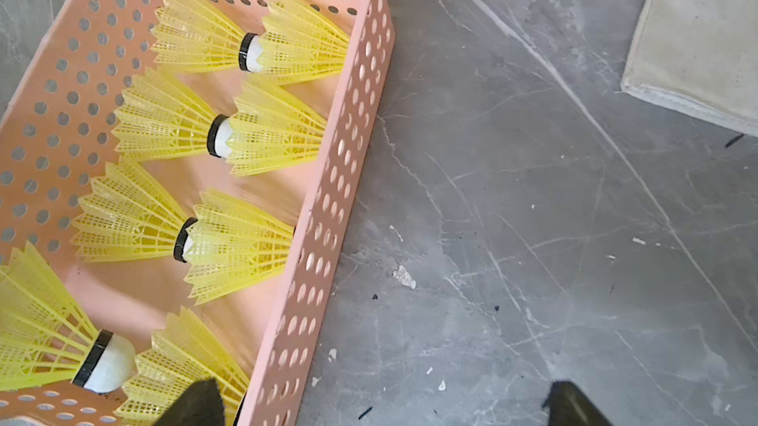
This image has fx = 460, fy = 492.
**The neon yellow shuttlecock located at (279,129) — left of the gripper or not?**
yes

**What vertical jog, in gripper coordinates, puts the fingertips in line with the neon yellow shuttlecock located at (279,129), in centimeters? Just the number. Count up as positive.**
-2.9

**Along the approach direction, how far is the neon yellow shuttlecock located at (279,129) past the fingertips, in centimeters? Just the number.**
19.6

